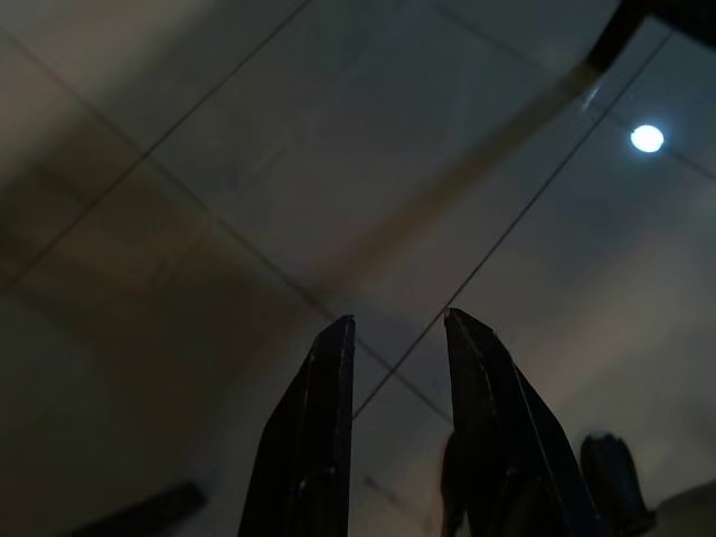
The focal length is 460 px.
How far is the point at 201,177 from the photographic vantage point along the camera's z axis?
0.828m

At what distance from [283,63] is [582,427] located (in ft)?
2.658

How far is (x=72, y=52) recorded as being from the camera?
2.872ft

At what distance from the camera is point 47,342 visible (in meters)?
0.799

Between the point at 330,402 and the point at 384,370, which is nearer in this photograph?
the point at 330,402

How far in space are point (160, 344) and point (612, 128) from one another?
877mm

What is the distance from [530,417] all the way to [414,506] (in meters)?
0.623

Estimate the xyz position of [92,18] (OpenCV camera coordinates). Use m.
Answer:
(-0.533, -0.503, 0.894)

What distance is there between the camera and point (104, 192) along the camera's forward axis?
825 millimetres

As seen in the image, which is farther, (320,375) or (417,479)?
(417,479)

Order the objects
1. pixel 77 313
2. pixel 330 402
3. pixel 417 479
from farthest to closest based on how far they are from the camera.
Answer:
1. pixel 77 313
2. pixel 417 479
3. pixel 330 402

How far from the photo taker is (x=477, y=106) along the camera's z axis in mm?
834

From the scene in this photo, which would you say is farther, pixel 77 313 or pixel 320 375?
pixel 77 313

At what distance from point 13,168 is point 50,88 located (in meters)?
0.168

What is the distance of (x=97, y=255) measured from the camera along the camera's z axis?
2.657 ft

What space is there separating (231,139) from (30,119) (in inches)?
14.98

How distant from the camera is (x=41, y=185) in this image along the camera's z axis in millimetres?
825

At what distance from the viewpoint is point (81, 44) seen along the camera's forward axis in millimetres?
879

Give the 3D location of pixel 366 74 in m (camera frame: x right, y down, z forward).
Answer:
(0.011, -0.375, 0.860)

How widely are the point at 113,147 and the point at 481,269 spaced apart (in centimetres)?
70.1

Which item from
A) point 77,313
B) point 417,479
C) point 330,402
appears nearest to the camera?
point 330,402

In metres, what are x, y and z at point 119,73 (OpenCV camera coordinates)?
(-0.464, -0.381, 0.865)

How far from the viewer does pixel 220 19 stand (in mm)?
891
